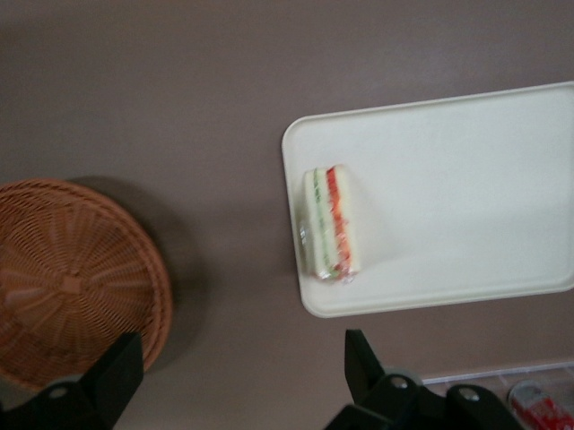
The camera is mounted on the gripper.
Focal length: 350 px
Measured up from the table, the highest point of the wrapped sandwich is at 10 centimetres.
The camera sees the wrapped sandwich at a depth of 39 centimetres.
